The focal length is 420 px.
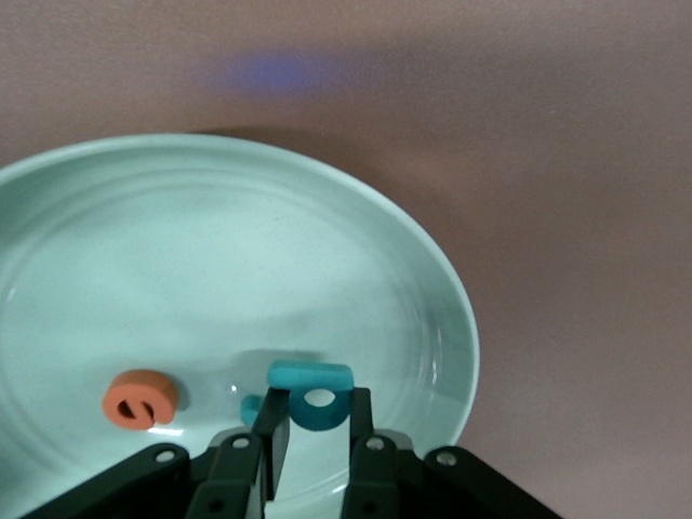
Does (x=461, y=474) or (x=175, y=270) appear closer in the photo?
(x=461, y=474)

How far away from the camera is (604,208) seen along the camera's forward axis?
0.167 meters

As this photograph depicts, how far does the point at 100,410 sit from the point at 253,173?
12.0cm

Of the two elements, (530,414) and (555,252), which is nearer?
(555,252)

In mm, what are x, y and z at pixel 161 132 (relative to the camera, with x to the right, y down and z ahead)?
(-59, -40, 131)

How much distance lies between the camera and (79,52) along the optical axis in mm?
118

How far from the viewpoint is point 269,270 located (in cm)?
15.2

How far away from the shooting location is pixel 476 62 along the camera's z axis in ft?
0.443

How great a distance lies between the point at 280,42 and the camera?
0.408 ft

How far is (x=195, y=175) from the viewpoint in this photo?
0.128 metres

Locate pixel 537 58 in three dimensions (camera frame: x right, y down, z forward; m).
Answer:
(0.063, -0.067, 0.137)

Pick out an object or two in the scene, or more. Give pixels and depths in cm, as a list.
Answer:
- green plate (434, 314): 15.9 cm

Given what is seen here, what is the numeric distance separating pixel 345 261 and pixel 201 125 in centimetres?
6.6

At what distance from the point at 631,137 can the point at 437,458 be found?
0.446ft

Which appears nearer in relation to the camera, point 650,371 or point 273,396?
point 273,396

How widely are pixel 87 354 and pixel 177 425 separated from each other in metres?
0.049

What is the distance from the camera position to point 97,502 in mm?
94

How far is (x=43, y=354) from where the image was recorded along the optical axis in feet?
0.500
